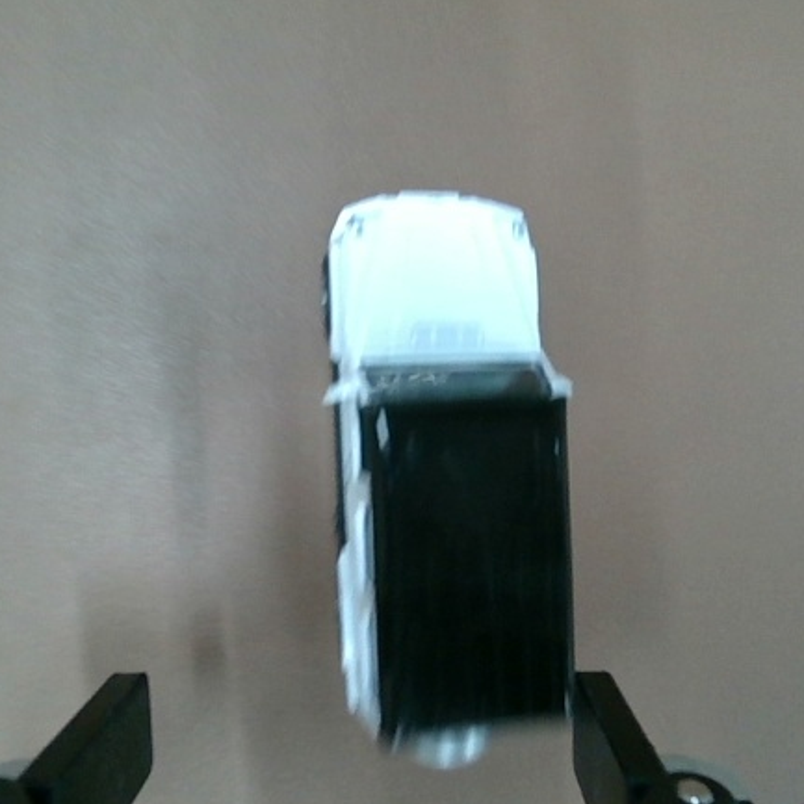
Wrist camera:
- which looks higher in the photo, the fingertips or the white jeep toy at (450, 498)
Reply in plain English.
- In the photo, the white jeep toy at (450, 498) appears higher than the fingertips.
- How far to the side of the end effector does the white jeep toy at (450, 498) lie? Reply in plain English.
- Probably 1.8cm to the right.
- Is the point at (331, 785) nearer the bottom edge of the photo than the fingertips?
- Yes.
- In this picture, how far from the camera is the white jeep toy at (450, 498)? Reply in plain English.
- Roughly 13.1cm from the viewpoint.
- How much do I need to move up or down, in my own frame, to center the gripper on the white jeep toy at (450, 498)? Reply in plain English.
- 4.9cm up relative to the gripper axis.
